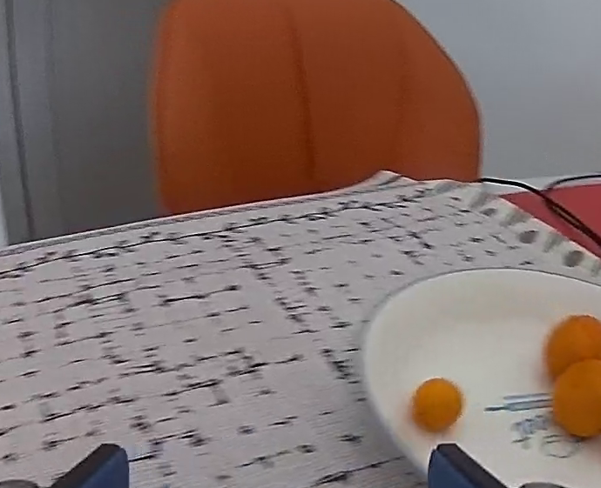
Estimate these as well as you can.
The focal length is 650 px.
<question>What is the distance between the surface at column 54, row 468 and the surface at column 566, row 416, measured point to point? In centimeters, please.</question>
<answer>About 23.6 centimeters.</answer>
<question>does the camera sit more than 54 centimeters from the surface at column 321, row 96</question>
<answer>Yes.</answer>
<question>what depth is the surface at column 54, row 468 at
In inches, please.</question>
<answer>It's 10.1 inches away.</answer>
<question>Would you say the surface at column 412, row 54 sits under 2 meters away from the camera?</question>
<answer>Yes.</answer>
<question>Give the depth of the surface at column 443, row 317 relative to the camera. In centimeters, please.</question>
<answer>34.7 centimeters, roughly.</answer>
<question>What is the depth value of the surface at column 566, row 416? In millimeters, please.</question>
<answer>About 282 millimeters.</answer>
